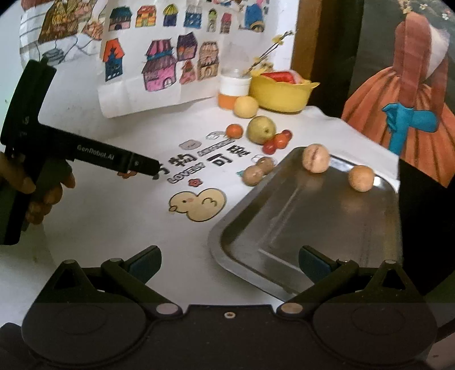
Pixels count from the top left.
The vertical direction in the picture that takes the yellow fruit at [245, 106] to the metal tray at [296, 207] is down.
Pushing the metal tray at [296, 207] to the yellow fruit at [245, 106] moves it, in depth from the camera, farther
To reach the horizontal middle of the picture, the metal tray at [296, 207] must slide left.
